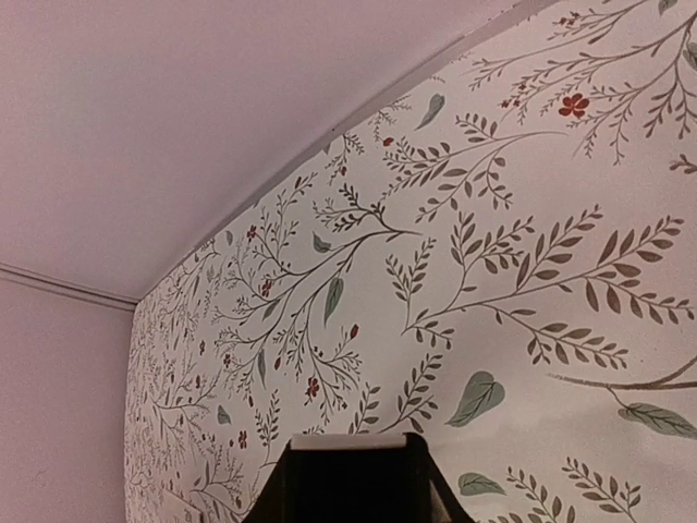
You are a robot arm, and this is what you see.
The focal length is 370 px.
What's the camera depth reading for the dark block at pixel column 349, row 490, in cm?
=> Its depth is about 7.2 cm.
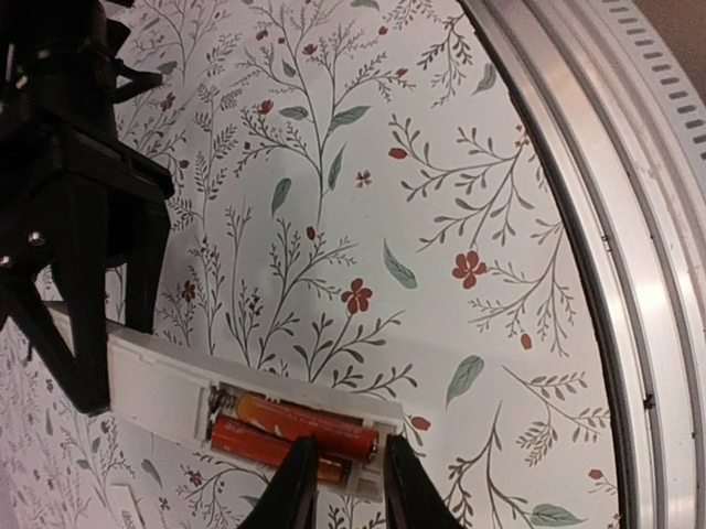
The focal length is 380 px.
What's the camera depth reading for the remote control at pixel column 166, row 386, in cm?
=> Its depth is about 10.6 cm.
